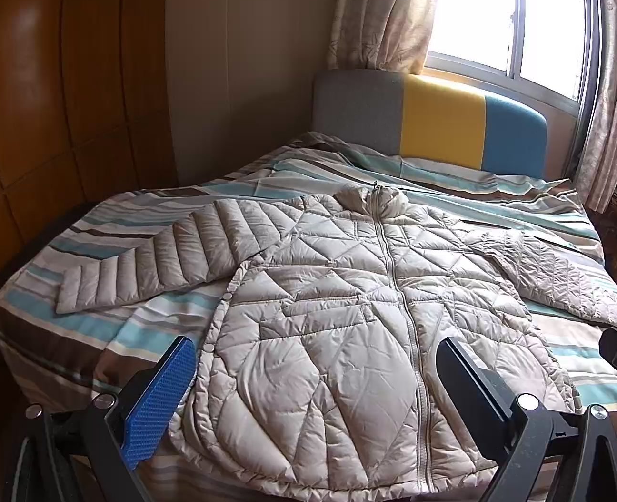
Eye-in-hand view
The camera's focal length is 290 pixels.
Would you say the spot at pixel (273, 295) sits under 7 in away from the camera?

nope

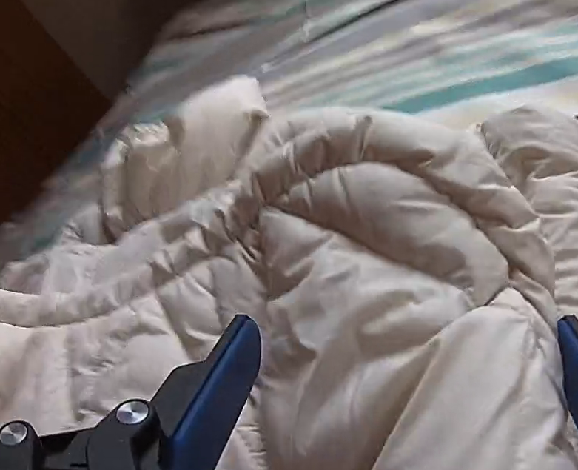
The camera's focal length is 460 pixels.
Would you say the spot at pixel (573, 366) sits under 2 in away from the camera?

nope

